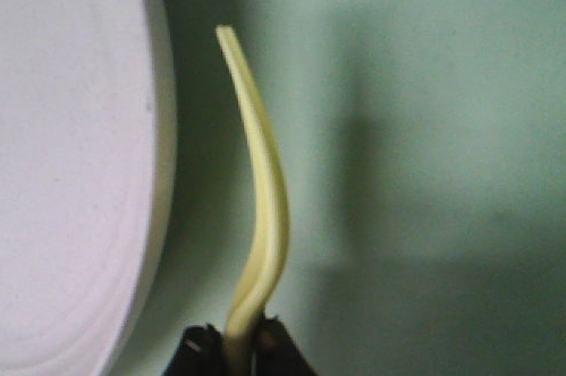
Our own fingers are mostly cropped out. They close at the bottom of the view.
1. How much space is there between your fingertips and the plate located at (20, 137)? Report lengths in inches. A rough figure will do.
5
